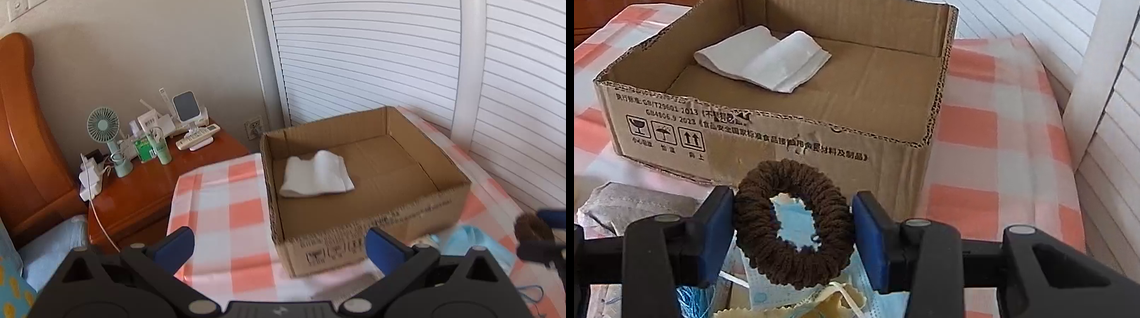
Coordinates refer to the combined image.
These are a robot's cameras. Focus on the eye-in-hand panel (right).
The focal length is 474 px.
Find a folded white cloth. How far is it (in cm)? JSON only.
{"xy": [763, 60], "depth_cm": 46.0}
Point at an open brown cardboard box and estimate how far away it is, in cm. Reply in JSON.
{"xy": [773, 135], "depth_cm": 30.7}
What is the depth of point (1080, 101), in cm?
41.1
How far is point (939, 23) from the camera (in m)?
0.486
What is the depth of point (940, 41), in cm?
49.5
